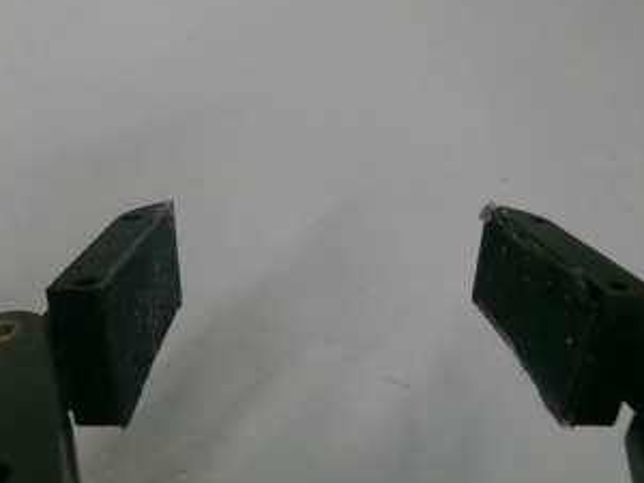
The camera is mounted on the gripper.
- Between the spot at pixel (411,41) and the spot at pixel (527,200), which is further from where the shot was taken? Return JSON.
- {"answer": "spot at pixel (411,41)"}
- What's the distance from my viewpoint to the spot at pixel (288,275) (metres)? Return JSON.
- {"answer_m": 0.152}
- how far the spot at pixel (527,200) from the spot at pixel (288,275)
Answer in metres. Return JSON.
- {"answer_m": 0.105}
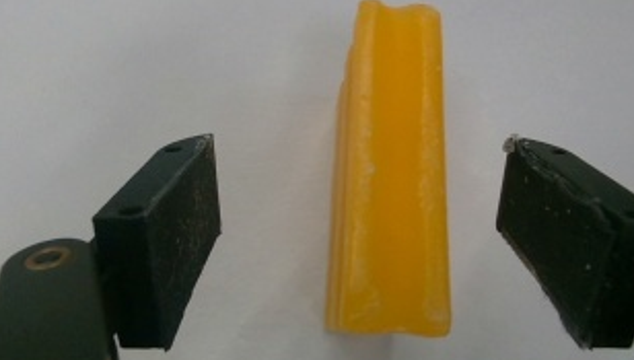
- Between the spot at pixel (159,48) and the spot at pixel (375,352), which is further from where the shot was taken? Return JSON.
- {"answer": "spot at pixel (159,48)"}
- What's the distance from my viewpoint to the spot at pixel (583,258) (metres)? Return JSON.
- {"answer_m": 0.077}
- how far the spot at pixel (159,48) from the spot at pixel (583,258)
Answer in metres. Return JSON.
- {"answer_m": 0.204}
